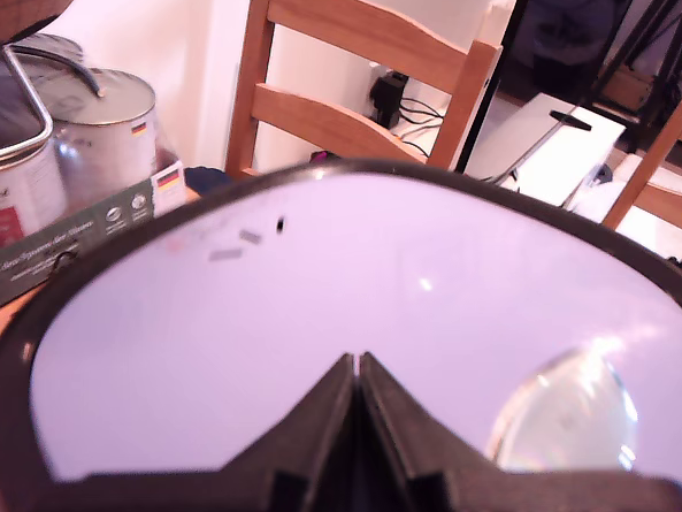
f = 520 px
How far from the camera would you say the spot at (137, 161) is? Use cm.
roughly 45.8 centimeters
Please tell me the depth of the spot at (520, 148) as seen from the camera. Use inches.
roughly 60.6 inches
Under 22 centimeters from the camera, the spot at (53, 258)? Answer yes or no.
no
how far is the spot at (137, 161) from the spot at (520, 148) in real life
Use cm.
roughly 131.3 centimeters
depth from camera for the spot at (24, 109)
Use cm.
roughly 40.8 centimeters
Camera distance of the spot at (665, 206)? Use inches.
roughly 37.1 inches
